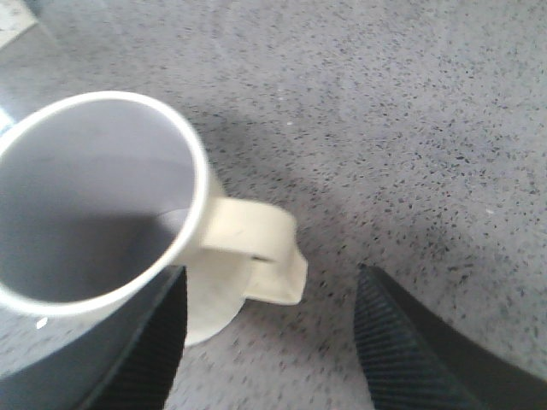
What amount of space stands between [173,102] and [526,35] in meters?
0.228

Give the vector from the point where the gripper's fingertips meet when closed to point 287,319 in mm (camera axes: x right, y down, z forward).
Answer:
(5, 30, 94)

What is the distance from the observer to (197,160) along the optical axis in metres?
0.143

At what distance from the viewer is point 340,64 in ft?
0.907

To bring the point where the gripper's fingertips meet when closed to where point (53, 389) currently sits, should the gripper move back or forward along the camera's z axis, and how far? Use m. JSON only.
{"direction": "back", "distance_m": 0.052}

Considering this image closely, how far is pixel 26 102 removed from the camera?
0.973 ft

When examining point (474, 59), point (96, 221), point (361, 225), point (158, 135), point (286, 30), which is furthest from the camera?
point (286, 30)

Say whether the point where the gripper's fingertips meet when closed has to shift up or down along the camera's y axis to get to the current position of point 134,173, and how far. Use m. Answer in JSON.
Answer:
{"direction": "up", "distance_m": 0.042}

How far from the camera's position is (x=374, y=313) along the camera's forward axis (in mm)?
89

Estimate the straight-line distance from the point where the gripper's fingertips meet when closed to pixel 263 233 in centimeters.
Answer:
3.4

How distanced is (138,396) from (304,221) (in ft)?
0.547

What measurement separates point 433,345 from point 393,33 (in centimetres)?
25.5

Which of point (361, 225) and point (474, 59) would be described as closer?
point (361, 225)

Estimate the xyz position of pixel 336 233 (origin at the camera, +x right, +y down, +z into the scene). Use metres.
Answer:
(0.035, 0.021, 0.227)

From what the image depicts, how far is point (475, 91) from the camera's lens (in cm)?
25.3

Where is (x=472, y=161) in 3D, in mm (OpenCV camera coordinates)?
(111, -18, 233)

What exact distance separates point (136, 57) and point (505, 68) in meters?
0.243

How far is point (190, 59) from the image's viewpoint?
29.4 cm

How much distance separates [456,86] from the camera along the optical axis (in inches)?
10.10

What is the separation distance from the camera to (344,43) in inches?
11.17

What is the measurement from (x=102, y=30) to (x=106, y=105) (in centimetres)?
18.6

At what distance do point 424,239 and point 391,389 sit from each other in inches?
5.88

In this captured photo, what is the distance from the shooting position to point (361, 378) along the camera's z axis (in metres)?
0.195

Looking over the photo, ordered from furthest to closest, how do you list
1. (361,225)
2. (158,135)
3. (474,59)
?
(474,59) → (361,225) → (158,135)

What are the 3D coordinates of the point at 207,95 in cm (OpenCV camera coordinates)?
(-4.2, -6.6, 27.9)

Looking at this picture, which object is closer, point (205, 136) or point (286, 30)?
point (205, 136)
